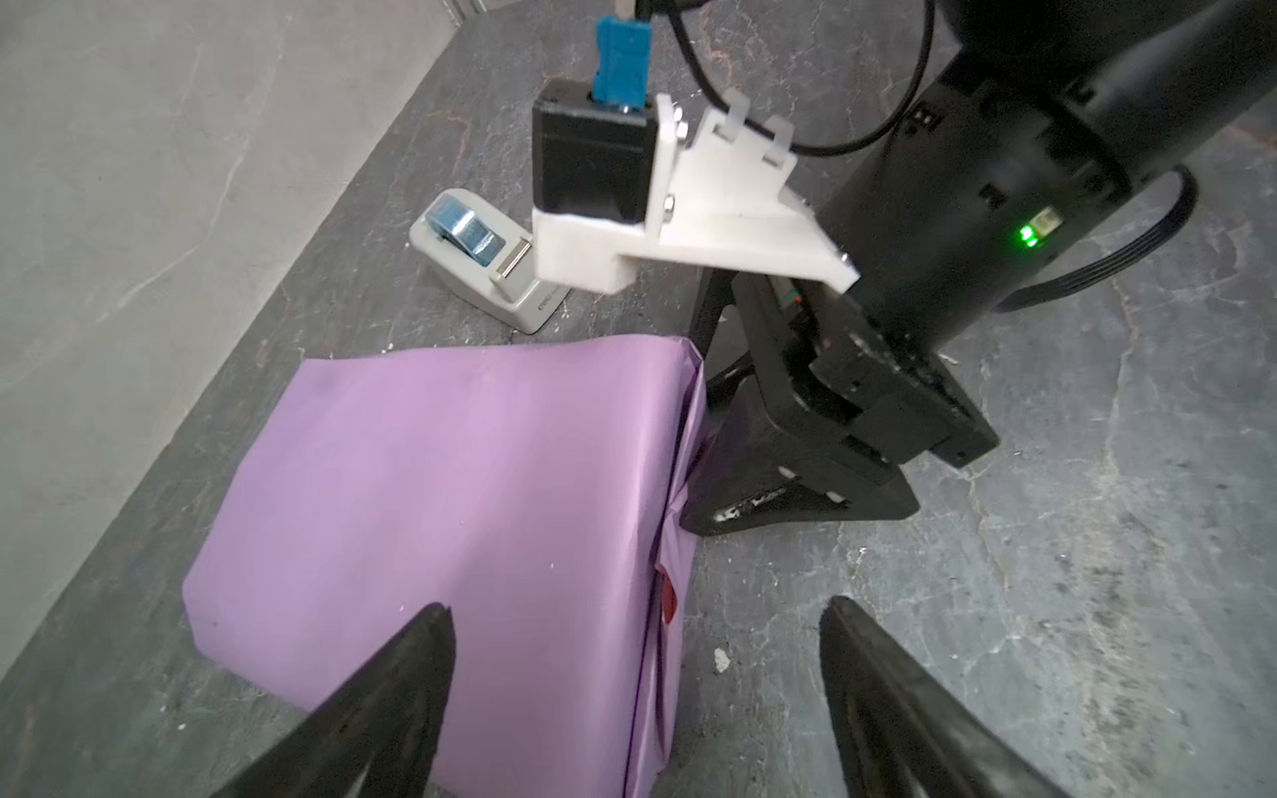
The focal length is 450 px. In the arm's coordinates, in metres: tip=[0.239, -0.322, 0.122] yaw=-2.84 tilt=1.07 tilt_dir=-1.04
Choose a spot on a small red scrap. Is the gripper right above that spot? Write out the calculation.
Small red scrap: at (669, 599)
Spot straight below the gripper: (736, 654)
Error right in the image: about -0.011 m
Error up in the image: about 0.014 m
Image right, in the arm's axes = (cos(yaw), sin(yaw)) = (cos(-2.84), sin(-2.84)) = (-0.955, -0.297)
Image up, in the arm's axes = (-sin(yaw), cos(yaw)) = (0.297, -0.955)
Move = error right * image right + error up * image up = -0.011 * (-0.955, -0.297) + 0.014 * (0.297, -0.955) = (0.015, -0.010) m
Goal = tip + move = (0.239, -0.322) + (0.015, -0.010) = (0.254, -0.332) m
Distance to move = sqrt(0.015^2 + (-0.010)^2) = 0.018 m
Lined up (within 0.02 m)? 0.018 < 0.02, so yes
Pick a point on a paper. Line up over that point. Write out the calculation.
Paper: at (449, 484)
Spot straight below the gripper: (736, 654)
Error right in the image: about -0.085 m
Error up in the image: about 0.052 m
Image right, in the arm's axes = (cos(yaw), sin(yaw)) = (cos(-2.84), sin(-2.84)) = (-0.955, -0.297)
Image up, in the arm's axes = (-sin(yaw), cos(yaw)) = (0.297, -0.955)
Move = error right * image right + error up * image up = -0.085 * (-0.955, -0.297) + 0.052 * (0.297, -0.955) = (0.097, -0.024) m
Goal = tip + move = (0.239, -0.322) + (0.097, -0.024) = (0.336, -0.346) m
Distance to move = sqrt(0.097^2 + (-0.024)^2) = 0.100 m
Lined up to begin with (within 0.02 m)? 0.100 >= 0.02, so no
